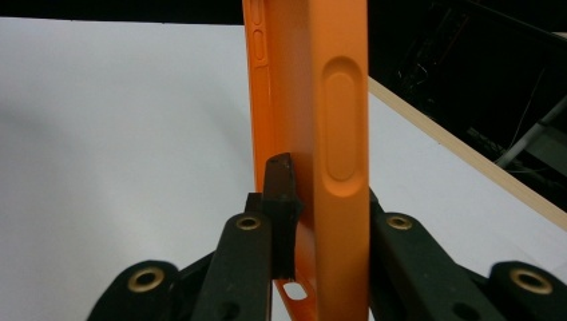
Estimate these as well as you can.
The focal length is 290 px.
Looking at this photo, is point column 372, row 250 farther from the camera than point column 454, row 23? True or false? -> False.
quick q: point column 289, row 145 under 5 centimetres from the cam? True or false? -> False.
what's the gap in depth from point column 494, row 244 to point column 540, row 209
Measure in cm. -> About 9.9 centimetres.
